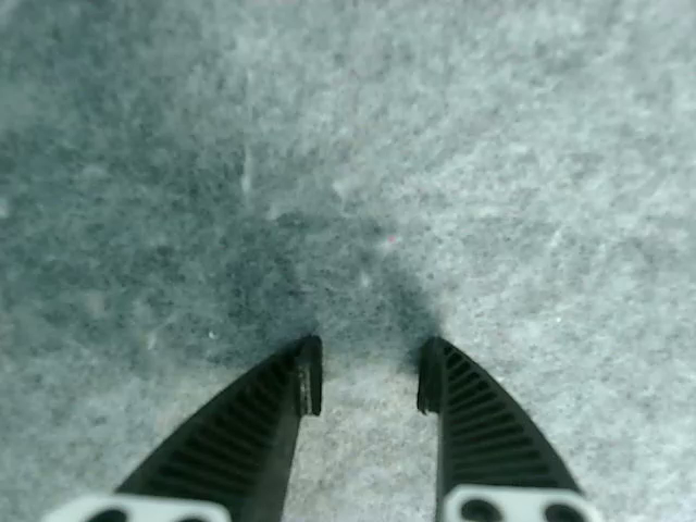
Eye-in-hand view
From where this photo was taken, how far away is the spot at 109,135? -> ~0.110 m.
How distant is the spot at 671,325 from the spot at 127,17? -> ~0.142 m.
how far is the spot at 264,425 from the spot at 138,185 in real life -> ~0.062 m.
What's the as-the-crow-flies distance from the spot at 289,234 to the spot at 148,326? -> ~0.041 m.
Is the spot at 148,326 nearer than 0.06 m to the camera or not? -> No.
Give me the depth of the spot at 264,425. -> ~0.092 m.
Please report the distance between the lens and the spot at 138,185. -> ~0.112 m.
